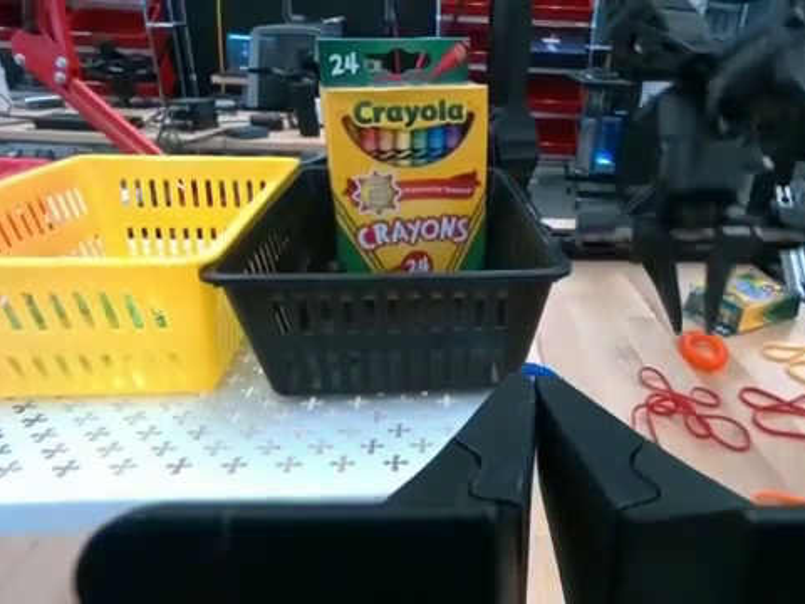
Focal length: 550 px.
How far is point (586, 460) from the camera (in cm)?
7.0
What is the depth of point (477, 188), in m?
0.26
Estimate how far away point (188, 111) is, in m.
1.85
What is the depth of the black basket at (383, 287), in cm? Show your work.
Actual span ≈ 11.1 cm
Edge pixels: (203, 281), (569, 271)
Span in the image = √((569 − 203)² + (281 − 271)²) = 366 px
Depth = focal length × actual span ÷ span in the image = 550 × 11.1 ÷ 366 = 16.7 cm
